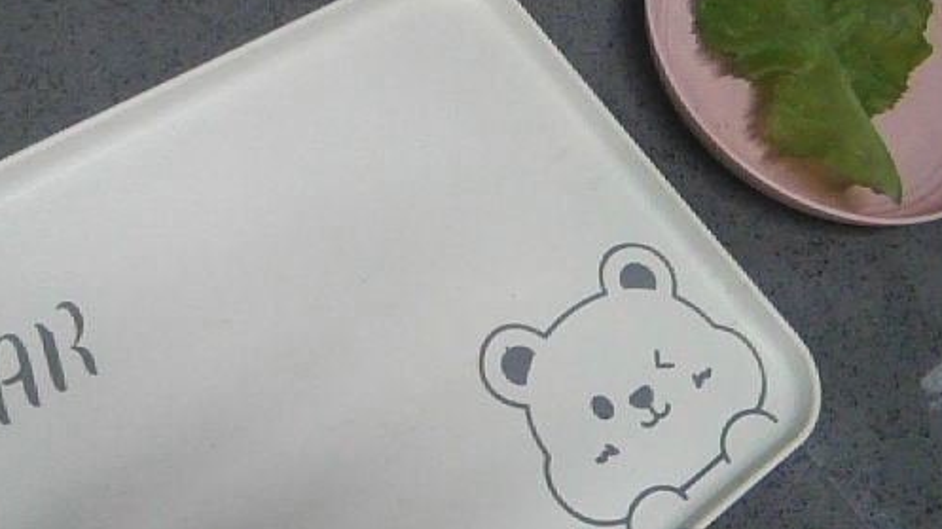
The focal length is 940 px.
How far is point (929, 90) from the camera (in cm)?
47.6
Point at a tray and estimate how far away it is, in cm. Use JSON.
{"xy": [355, 311], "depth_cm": 37.1}
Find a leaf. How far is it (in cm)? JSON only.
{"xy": [823, 29], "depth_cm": 45.1}
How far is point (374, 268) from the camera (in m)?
0.379
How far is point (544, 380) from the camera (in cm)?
38.0
